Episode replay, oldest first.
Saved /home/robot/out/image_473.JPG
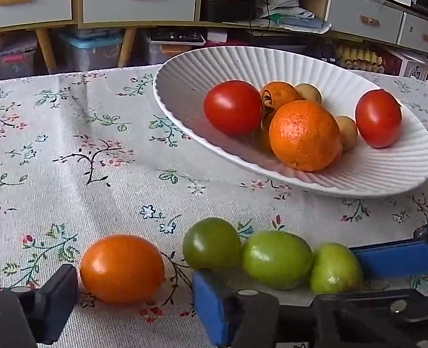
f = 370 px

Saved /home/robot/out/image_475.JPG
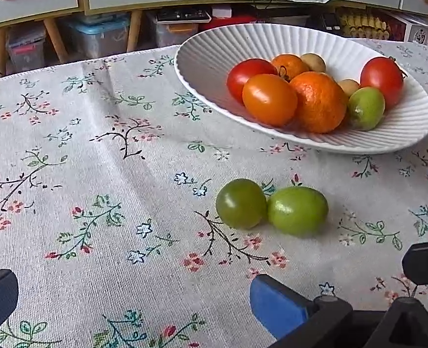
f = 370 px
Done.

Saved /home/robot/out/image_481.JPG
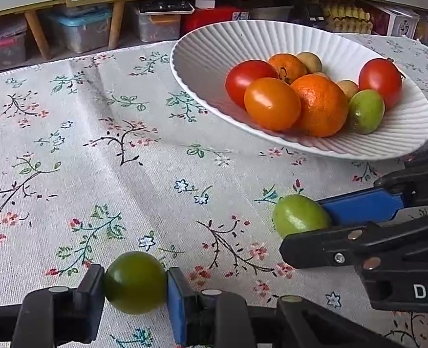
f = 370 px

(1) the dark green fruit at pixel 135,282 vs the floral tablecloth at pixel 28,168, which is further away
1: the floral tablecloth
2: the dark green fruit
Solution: 1
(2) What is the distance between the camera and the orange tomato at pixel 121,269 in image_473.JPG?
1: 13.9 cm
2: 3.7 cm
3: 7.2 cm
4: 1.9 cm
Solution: 1
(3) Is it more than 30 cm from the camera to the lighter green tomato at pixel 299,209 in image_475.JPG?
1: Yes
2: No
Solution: 2
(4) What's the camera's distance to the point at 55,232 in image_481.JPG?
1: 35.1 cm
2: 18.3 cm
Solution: 2
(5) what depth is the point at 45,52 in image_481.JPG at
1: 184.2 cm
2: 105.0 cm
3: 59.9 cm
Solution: 2
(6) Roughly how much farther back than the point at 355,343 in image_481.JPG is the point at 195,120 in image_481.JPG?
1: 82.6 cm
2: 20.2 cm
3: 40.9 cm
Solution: 2
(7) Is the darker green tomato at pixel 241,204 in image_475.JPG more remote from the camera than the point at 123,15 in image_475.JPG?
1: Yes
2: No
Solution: 2
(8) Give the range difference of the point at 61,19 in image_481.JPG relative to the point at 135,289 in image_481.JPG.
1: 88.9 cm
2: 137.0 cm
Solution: 1
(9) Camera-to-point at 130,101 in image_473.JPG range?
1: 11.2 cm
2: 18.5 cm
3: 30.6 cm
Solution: 3
